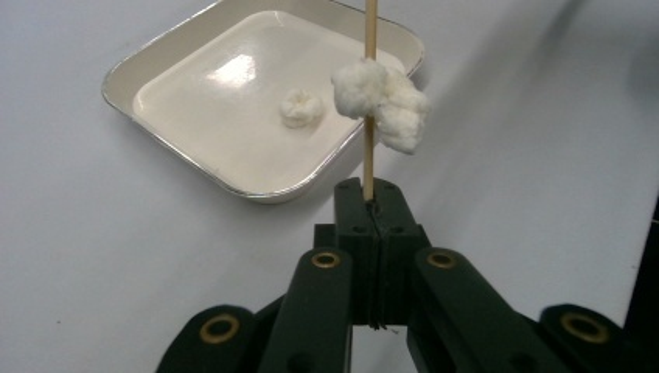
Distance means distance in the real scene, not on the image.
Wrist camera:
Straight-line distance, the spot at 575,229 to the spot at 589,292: 0.029 meters.
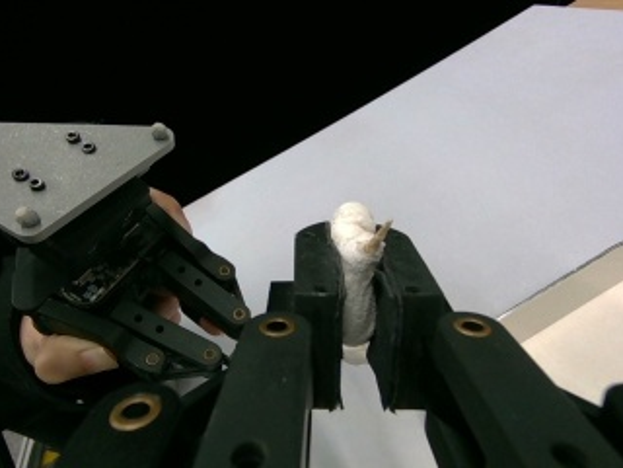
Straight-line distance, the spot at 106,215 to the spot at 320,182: 0.254 meters.
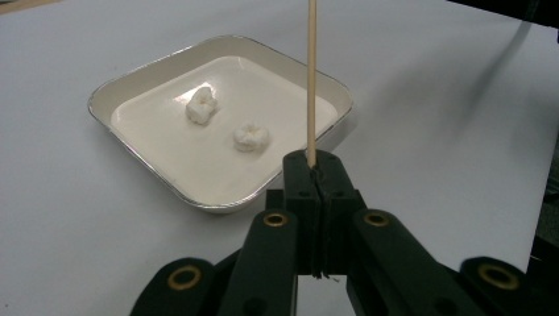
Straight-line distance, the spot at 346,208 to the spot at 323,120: 0.154 meters.
